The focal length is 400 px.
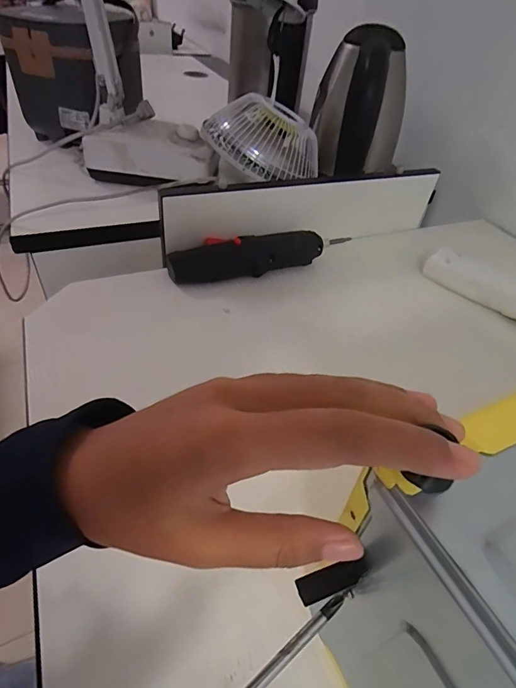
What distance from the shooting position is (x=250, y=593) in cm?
24.1

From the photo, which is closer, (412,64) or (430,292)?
(430,292)

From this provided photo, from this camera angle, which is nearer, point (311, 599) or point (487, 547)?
point (487, 547)

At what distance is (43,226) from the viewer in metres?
0.56

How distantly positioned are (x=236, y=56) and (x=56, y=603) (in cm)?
87.4

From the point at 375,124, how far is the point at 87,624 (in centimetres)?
68.2

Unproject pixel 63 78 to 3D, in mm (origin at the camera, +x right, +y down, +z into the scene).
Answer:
(-314, -429, 652)

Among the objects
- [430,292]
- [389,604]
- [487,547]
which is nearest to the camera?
[487,547]

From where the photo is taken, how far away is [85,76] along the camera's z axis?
0.64 metres

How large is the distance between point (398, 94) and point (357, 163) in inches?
4.59

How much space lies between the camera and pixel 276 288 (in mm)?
494

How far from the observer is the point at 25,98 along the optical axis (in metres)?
0.68

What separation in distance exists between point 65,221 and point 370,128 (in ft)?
1.54

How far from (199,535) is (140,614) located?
14.5 cm

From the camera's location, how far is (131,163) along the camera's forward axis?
61.6 cm

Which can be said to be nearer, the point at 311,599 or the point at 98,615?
the point at 311,599

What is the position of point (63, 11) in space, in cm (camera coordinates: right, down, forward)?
(-35.6, -60.7, 73.8)

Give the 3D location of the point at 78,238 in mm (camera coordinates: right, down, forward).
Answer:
(-240, -142, 541)

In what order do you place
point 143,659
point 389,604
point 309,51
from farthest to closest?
point 309,51 > point 389,604 > point 143,659

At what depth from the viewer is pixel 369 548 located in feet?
0.56

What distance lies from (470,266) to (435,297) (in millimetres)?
56

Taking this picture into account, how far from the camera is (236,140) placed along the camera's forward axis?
0.58 metres

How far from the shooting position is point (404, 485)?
13.1cm
